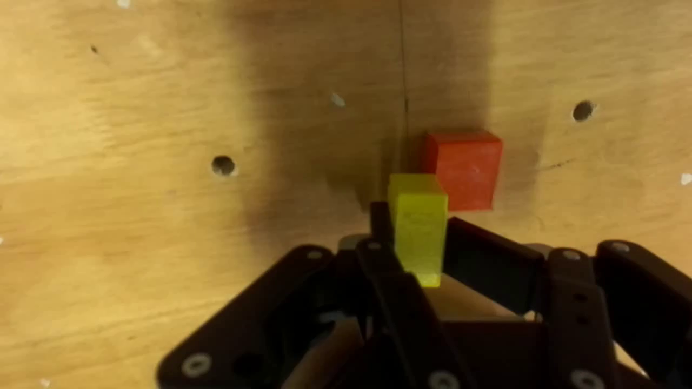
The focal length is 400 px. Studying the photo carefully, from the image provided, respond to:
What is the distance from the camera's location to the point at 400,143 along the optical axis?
17.3 centimetres

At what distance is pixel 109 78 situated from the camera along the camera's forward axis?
14.6cm

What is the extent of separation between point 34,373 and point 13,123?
13.6 centimetres

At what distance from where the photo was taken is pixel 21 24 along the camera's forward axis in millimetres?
136

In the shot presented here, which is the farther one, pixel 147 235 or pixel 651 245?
pixel 651 245

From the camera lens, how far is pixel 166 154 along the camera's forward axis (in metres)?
0.162

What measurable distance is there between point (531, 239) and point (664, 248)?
0.082 m

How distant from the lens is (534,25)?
15.7 centimetres

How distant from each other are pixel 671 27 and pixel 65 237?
0.272 meters

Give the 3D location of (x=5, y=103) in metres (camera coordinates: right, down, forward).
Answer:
(-0.126, -0.034, 0.146)

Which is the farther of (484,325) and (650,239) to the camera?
(650,239)

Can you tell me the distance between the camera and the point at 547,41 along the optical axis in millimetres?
161

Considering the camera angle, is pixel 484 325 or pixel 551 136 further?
pixel 551 136

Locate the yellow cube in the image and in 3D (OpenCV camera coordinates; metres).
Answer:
(420, 232), at (0.026, 0.013, 0.143)

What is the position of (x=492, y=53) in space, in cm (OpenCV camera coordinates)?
(5.8, -5.8, 16.0)

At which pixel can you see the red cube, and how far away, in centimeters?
(469, 174), 16.3 centimeters

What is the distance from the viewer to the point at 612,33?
0.163 m

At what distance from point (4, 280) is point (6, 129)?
0.074 m

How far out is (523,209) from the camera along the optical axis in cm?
19.6
